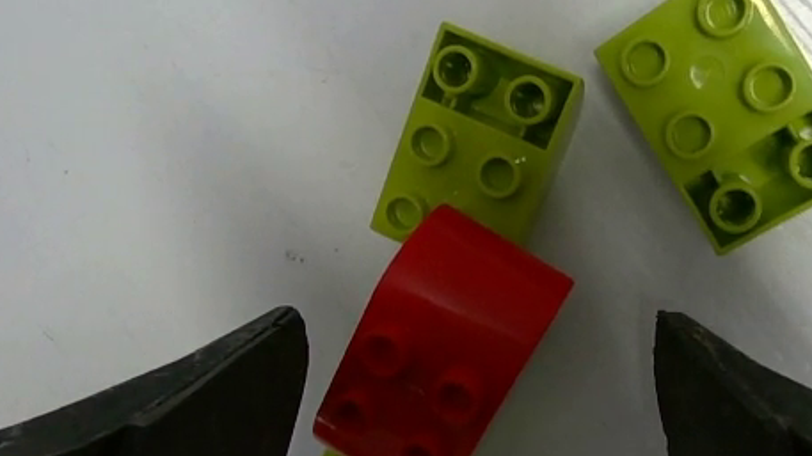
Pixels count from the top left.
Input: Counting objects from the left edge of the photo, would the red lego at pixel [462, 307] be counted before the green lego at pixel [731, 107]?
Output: yes
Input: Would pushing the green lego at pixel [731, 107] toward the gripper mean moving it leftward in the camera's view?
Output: yes
